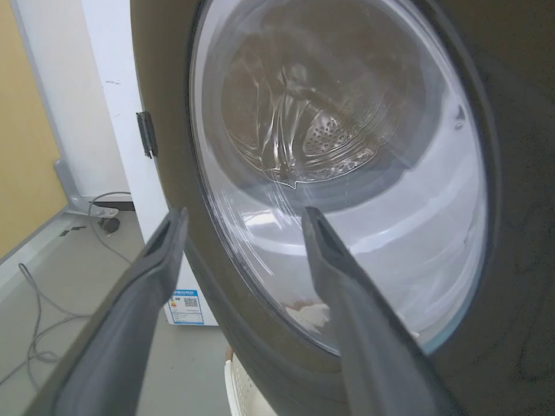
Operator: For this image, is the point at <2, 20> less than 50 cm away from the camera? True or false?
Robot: False
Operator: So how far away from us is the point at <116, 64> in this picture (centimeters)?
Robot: 34.9 cm
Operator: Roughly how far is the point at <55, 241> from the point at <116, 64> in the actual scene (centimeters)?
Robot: 88.2 cm
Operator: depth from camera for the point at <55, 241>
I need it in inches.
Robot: 37.1 in
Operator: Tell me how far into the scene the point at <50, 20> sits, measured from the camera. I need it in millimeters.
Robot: 732 mm
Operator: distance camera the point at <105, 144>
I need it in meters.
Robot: 0.939 m
